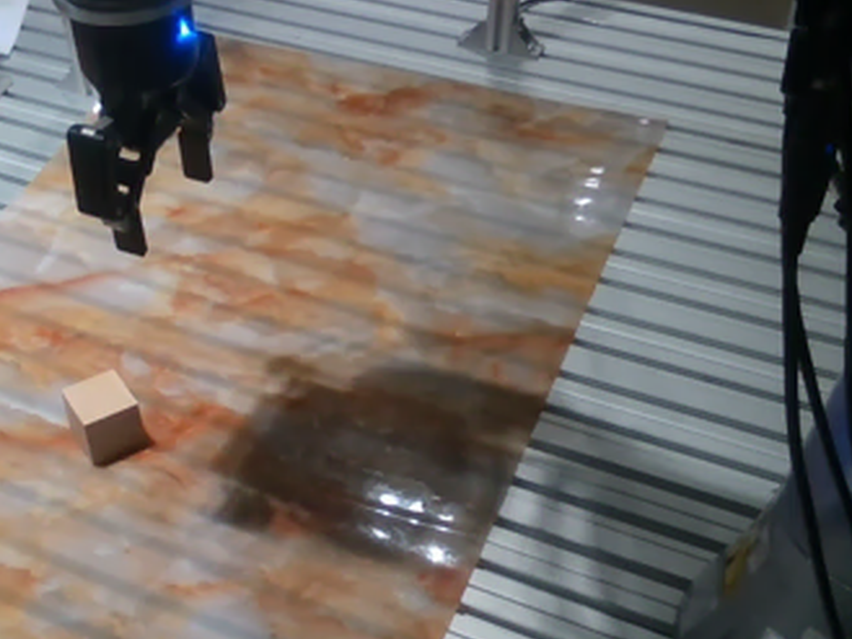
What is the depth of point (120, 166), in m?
0.763
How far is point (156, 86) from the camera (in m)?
0.724
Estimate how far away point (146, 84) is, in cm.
72.1
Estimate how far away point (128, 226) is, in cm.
78.2
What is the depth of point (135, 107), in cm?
74.0
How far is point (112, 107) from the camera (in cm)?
73.5
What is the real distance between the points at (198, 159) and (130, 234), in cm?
9.5
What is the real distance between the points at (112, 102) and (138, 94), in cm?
1.7
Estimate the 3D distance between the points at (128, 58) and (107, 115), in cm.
4.4
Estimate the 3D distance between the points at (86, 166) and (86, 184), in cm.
1.7
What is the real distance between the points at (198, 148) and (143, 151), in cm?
9.0
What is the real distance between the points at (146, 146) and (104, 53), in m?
0.066
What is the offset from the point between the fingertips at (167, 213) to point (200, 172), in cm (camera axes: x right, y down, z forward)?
2.2, -3.4, 1.9
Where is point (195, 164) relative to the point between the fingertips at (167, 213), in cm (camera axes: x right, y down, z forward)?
1.8, -3.9, 1.6
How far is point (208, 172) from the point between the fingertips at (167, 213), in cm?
4.6
